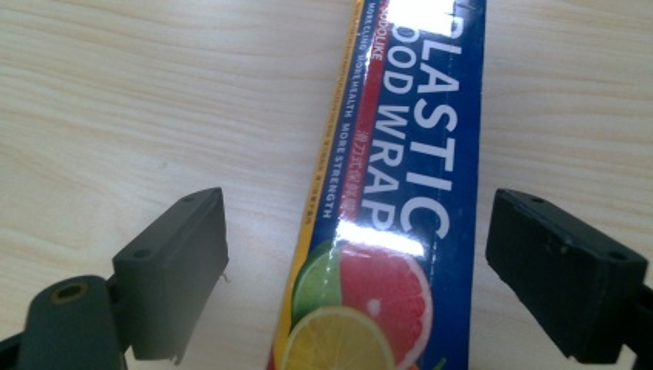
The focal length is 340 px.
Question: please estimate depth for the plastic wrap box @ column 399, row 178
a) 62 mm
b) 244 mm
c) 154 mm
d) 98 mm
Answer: d

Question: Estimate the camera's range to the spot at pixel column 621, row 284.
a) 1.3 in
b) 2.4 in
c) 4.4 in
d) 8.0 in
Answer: b

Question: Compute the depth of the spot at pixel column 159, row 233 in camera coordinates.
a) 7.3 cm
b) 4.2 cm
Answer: a

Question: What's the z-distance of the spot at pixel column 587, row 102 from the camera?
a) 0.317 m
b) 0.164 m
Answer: b

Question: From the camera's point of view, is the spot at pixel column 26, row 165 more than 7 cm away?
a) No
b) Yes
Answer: b

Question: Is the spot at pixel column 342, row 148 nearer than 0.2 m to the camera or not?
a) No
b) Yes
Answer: b

